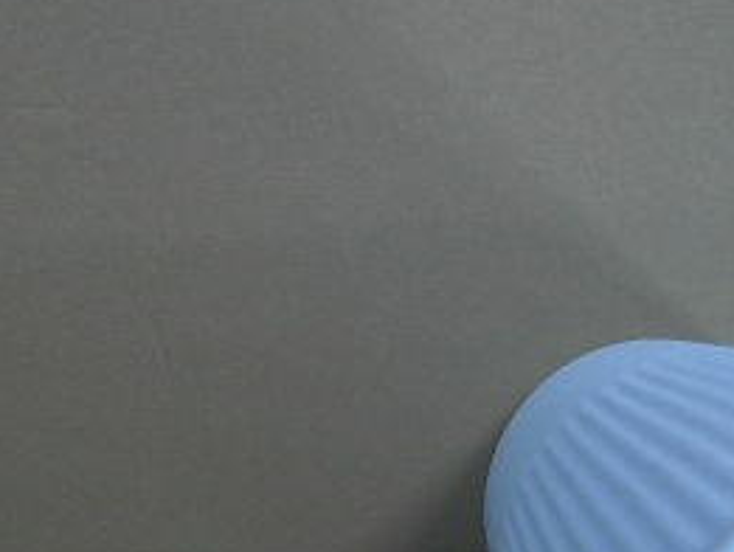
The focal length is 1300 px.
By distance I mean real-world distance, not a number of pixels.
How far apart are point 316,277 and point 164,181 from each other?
0.029 metres

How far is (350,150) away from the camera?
21.3cm

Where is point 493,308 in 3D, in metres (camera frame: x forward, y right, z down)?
(0.219, 0.021, 0.005)

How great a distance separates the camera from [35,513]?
21.6 centimetres

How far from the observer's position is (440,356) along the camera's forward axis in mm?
219

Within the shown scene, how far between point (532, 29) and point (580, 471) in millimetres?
72

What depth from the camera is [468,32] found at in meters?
0.213

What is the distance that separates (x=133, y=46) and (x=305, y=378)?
0.061 metres

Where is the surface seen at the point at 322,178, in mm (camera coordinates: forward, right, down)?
(213, -7, -16)

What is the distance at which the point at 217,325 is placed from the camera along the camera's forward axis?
215 mm

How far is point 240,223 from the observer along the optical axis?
21.3 centimetres

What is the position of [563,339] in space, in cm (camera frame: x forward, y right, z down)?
(22.1, 3.3, 1.0)

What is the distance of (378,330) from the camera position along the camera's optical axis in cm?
21.7

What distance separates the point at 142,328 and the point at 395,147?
0.051 m

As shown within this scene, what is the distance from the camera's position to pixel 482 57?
0.701 feet

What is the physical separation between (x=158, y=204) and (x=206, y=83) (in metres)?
0.021

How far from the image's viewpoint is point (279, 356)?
216 millimetres

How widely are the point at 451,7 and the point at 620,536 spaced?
8.8 centimetres
